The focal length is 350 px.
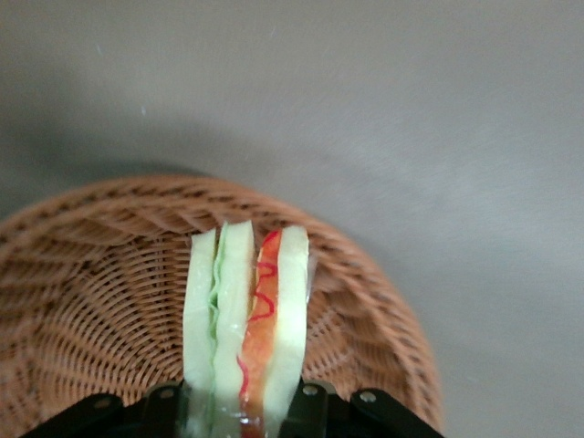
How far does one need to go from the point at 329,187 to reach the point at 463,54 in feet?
0.362

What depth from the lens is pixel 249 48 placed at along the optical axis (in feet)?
0.673

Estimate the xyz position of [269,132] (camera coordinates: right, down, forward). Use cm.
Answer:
(-1.5, -5.5, 21.4)

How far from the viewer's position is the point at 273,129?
0.700 ft

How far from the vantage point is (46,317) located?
21.8 cm

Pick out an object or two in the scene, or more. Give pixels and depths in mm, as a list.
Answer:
- sandwich [244, 320]: 127 mm
- basket [82, 301]: 216 mm

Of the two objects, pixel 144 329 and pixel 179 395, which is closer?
pixel 179 395

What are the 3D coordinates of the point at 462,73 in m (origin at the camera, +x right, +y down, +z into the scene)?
(0.100, -0.089, 0.209)

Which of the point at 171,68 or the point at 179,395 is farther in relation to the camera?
the point at 171,68

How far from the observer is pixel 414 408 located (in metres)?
0.190

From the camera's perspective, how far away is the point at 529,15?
0.671 ft

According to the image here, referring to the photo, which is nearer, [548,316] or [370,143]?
[370,143]

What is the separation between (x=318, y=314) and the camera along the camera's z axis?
0.219m

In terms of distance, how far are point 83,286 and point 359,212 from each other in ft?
0.575

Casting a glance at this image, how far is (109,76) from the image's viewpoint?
0.207m

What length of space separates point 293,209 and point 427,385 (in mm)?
117

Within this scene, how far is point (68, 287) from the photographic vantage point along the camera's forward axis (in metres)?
0.215

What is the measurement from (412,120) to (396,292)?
0.105m
